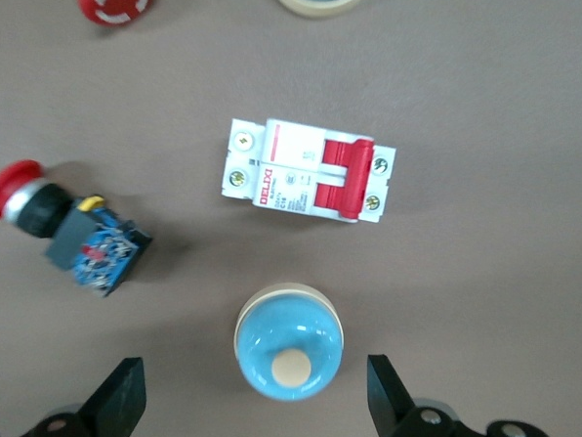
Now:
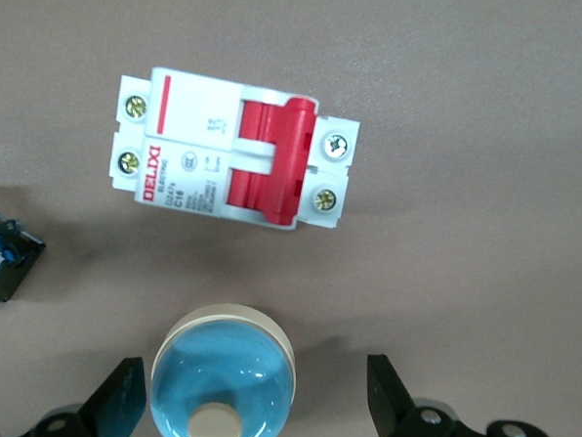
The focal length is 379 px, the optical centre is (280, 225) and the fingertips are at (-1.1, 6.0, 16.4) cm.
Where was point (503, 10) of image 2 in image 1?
[496, 60]
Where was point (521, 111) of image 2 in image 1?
[512, 134]
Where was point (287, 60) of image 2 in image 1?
[335, 99]
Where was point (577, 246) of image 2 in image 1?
[558, 237]
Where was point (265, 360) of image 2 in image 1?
[323, 322]
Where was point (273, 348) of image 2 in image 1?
[328, 313]
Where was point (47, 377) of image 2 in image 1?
[151, 339]
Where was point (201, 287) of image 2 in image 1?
[271, 269]
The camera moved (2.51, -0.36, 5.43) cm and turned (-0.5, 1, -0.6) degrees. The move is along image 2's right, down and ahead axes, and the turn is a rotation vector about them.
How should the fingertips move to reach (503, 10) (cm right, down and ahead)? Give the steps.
Match in image 1: (496, 60)
Lens distortion: small
Without the rotation = (496, 60) rotated by (0.5, -1, 0.6) degrees = (490, 60)
Parallax in y = 60 - 10 = 50 px
Pixels from centre = 60 - 225 = -165 px
Depth = (focal length · move down - pixels from centre · move ahead) / parallax = (379 · (-0.36) - (-165) · 5.43) / 50 = (-136.44 - (-895.95)) / 50 = 759.51 / 50 = 15.2 cm
Right of the camera ≈ 9.1 cm
Down from the camera ≈ -8.7 cm
Offset = (right, down, depth) - fingertips = (9.1, -8.7, 15.2) - (-1.1, 6.0, 16.4) = (10.2, -14.7, -1.2) cm
Would closing now pinch that exact spot? no
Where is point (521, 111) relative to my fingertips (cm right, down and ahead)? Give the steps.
Match in image 1: (512, 134)
Lens distortion: small
Without the rotation = (512, 134) rotated by (0.5, -1, 0.6) degrees = (504, 134)
Parallax in y = 134 - 111 = 23 px
Pixels from centre = 134 - 225 = -91 px
Depth = (focal length · move down - pixels from centre · move ahead) / parallax = (379 · (-0.36) - (-91) · 5.43) / 23 = (-136.44 - (-494.13)) / 23 = 357.69 / 23 = 15.6 cm
Right of the camera ≈ 10.1 cm
Down from the camera ≈ -4.7 cm
Offset = (right, down, depth) - fingertips = (10.1, -4.7, 15.6) - (-1.1, 6.0, 16.4) = (11.2, -10.7, -0.8) cm
Would closing now pinch that exact spot? no
